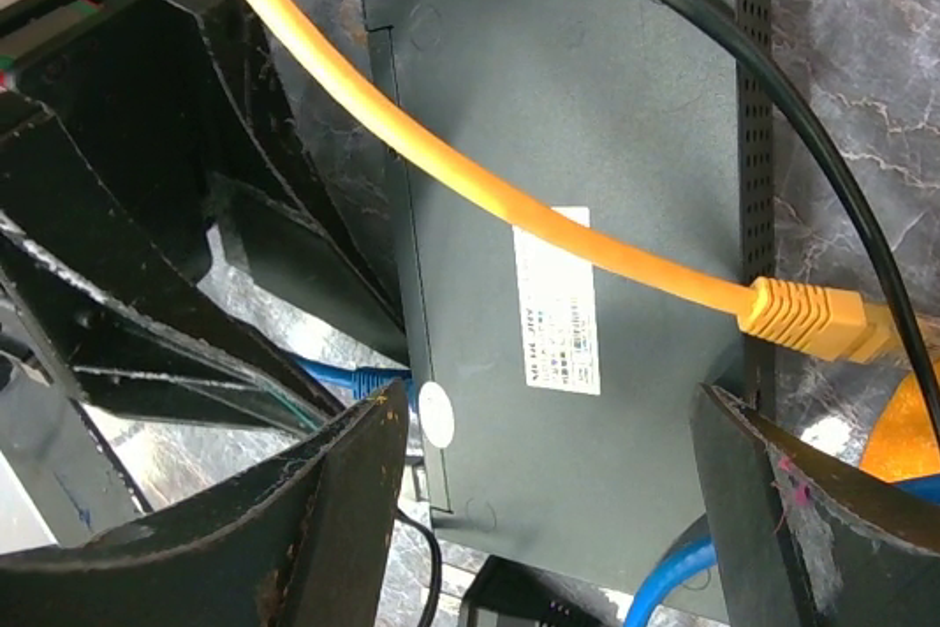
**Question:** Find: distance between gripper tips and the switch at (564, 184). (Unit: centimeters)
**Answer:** 5.1

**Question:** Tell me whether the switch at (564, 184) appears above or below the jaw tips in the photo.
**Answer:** above

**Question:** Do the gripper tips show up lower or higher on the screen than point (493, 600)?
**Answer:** higher

